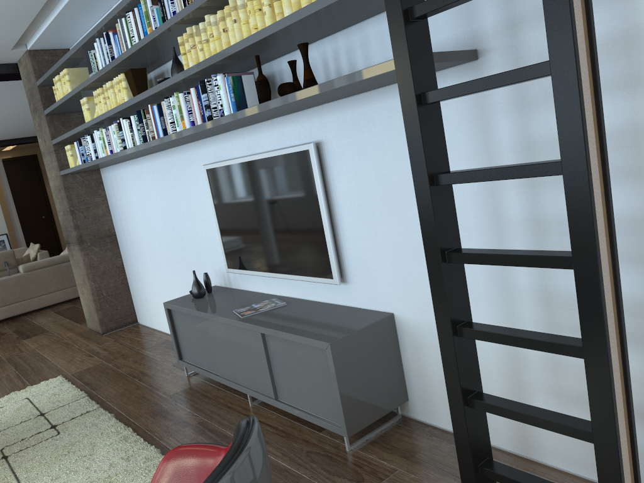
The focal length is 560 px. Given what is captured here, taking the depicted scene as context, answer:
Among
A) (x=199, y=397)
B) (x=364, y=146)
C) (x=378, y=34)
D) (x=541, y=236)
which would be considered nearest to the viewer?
(x=541, y=236)

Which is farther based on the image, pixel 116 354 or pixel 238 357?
pixel 116 354

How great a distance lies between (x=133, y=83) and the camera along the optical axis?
3.99 meters

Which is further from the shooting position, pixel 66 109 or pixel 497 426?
pixel 66 109

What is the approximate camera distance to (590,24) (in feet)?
4.73

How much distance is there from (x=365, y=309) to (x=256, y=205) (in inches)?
40.7

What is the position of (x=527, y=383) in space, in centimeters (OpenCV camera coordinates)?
(88, 61, 240)

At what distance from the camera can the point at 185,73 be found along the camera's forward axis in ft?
10.5

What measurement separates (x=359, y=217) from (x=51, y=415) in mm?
2734

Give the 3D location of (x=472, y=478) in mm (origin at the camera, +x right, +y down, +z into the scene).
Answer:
(550, 867, 2037)

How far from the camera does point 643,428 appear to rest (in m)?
2.05

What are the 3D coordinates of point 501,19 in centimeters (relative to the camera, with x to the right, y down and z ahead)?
(67, -83, 209)

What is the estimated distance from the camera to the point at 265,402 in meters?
3.34

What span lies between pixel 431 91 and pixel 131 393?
11.1 feet

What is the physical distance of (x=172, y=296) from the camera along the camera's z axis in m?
5.27

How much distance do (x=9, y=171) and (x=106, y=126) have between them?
11928 mm

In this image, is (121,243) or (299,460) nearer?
(299,460)

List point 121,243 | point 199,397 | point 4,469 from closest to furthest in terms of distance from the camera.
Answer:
point 4,469 → point 199,397 → point 121,243

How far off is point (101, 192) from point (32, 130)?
22.9 feet

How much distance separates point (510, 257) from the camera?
1.72 meters

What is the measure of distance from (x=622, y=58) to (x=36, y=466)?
3.56 m

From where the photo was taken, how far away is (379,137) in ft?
8.89

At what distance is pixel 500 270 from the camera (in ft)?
7.75
